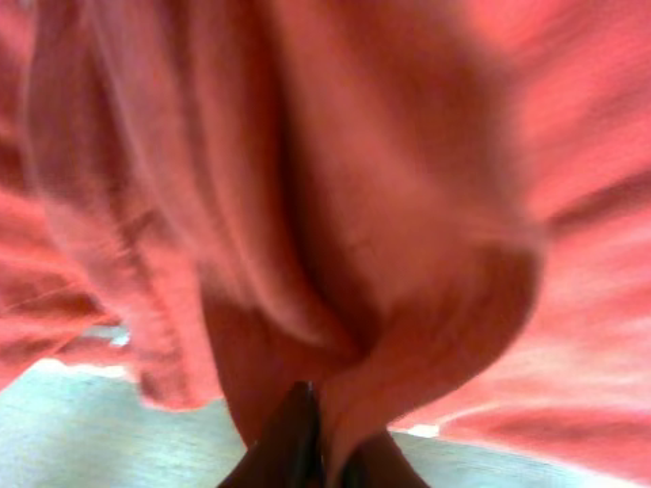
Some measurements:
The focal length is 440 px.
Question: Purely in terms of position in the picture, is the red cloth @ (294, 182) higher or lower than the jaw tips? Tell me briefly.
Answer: The red cloth @ (294, 182) is higher in the picture.

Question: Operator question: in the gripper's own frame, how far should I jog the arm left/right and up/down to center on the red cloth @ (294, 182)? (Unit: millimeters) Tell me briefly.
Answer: Move 7 mm left and 39 mm up.

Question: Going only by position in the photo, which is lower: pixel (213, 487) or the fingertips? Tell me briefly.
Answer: Pixel (213, 487) is lower in the photo.

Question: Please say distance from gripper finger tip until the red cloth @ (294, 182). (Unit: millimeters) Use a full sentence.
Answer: Distance from the claw tips to the red cloth @ (294, 182) is estimated at 52 mm.

